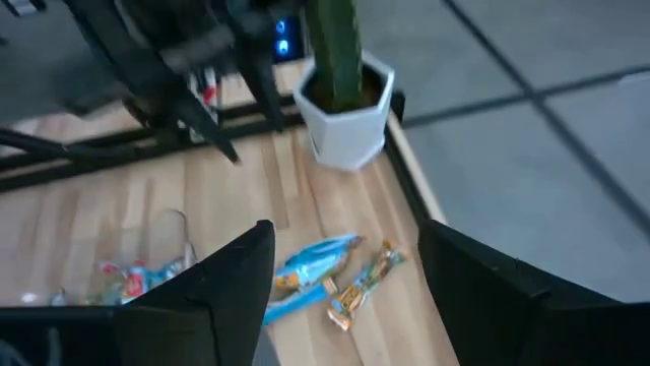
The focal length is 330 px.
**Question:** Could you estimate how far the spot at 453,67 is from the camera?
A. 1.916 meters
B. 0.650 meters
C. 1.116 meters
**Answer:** A.

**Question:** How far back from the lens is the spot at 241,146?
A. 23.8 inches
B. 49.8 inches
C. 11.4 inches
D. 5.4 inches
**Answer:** A.

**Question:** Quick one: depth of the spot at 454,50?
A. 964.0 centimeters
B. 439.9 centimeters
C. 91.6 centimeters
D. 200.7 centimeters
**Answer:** D.

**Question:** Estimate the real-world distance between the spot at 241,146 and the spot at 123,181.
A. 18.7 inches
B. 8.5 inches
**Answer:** B.

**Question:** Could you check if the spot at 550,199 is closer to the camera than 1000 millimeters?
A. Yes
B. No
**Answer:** B.

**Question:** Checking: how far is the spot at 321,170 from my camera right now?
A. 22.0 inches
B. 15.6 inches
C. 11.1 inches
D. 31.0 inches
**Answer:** A.

